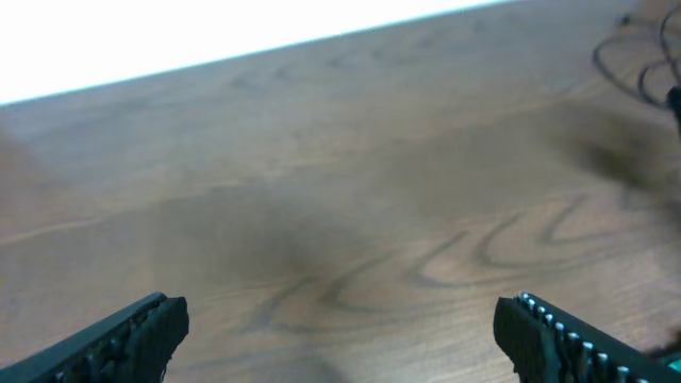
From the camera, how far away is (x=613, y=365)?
0.200 ft

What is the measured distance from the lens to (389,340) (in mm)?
408

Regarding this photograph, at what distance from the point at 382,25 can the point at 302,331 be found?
0.669 m

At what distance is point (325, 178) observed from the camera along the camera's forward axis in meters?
0.545

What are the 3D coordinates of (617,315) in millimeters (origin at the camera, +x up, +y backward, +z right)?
(-149, -412, 330)

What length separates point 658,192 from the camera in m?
0.504

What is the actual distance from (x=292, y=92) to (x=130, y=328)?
0.634 meters

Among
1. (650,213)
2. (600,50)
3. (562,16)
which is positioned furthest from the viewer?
(562,16)

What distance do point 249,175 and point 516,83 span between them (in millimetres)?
520

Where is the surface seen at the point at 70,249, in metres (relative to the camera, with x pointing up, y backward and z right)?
(-0.084, -0.496, -0.396)

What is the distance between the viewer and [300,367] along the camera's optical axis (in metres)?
0.396

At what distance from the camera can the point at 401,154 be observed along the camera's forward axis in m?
0.565

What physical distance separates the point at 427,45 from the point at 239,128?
42.8 cm

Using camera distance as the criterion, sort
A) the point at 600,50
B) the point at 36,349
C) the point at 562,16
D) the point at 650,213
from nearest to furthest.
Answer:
1. the point at 36,349
2. the point at 650,213
3. the point at 600,50
4. the point at 562,16

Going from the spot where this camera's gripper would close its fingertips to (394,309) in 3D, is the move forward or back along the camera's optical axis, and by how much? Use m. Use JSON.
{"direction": "forward", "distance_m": 0.333}

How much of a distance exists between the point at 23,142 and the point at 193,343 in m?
0.531

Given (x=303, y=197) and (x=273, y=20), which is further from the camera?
(x=273, y=20)

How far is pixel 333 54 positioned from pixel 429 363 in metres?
0.600

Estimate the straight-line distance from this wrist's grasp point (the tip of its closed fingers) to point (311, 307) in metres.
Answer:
0.358

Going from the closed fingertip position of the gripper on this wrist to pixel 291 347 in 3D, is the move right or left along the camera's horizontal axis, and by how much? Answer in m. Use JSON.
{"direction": "left", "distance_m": 0.061}

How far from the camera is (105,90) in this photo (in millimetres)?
697

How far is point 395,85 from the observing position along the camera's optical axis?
0.663 m

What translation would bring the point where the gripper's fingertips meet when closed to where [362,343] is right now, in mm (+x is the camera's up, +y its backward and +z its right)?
(-145, -312, 23)

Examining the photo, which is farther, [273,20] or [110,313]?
[273,20]

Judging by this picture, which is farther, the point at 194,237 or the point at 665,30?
the point at 665,30

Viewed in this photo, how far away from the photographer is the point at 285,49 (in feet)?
2.443

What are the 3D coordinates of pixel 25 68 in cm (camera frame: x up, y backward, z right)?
(23.6, -65.6, -61.0)
